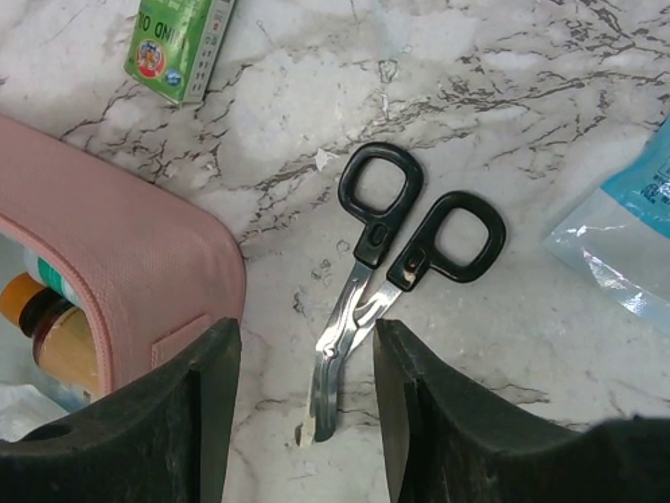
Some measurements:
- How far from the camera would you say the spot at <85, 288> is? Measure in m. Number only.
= 0.169
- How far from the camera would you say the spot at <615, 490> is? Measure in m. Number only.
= 0.033
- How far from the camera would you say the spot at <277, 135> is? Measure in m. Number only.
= 0.224
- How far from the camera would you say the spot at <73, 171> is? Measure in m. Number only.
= 0.234
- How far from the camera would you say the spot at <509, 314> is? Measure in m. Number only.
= 0.204
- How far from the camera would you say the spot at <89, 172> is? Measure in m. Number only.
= 0.238
